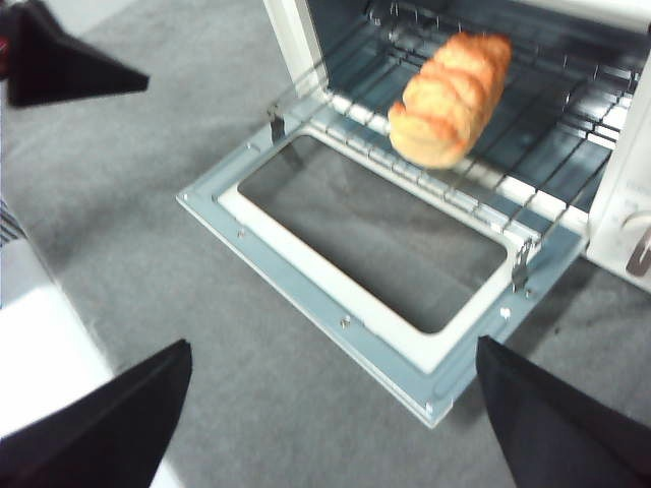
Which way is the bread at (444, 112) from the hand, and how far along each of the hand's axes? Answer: Roughly 3 inches to the right, 2 inches up and 8 inches forward.
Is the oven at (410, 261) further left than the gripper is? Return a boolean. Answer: false
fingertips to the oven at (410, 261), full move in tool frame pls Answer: Measured from the fingertips in gripper coordinates, the oven at (410, 261) lies 2 inches to the right, 3 inches down and 9 inches forward.
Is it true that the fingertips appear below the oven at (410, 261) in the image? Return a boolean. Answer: True.
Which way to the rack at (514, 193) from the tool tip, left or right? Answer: I'd say right.
